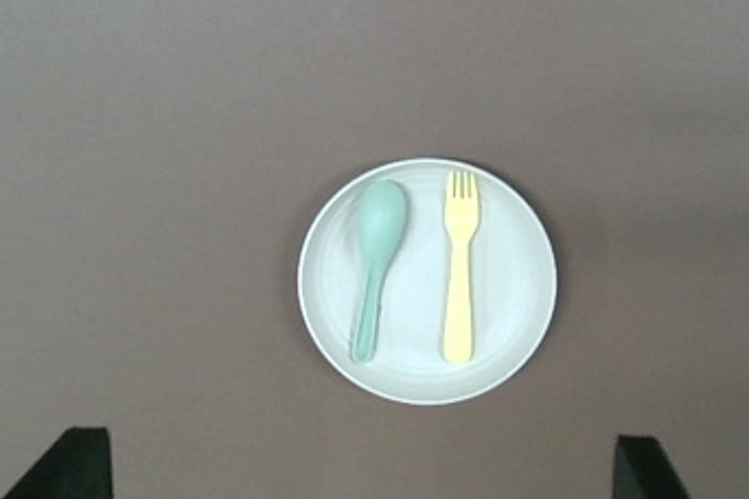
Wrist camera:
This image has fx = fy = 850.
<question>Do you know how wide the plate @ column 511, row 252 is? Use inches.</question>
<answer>approx. 7.8 inches</answer>
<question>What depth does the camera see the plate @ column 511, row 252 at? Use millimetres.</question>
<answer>approx. 669 millimetres</answer>
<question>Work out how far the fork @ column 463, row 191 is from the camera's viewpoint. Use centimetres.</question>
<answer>approx. 65.5 centimetres</answer>
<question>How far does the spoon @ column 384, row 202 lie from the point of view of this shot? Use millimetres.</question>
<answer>approx. 645 millimetres</answer>
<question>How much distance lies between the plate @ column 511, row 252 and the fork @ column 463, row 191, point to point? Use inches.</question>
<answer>approx. 2.5 inches</answer>
